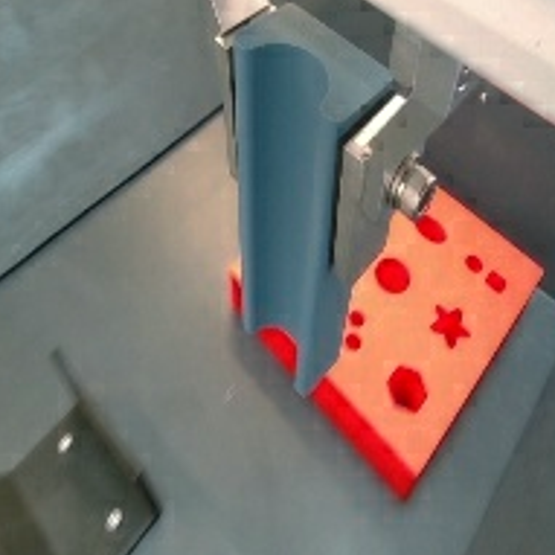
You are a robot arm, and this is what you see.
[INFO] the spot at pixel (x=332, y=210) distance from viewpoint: 122mm
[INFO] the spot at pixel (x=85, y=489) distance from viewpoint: 393mm
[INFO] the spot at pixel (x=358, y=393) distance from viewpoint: 392mm
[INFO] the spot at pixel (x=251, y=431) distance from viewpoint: 428mm
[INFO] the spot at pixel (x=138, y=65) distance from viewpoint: 600mm
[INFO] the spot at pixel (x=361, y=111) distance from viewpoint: 108mm
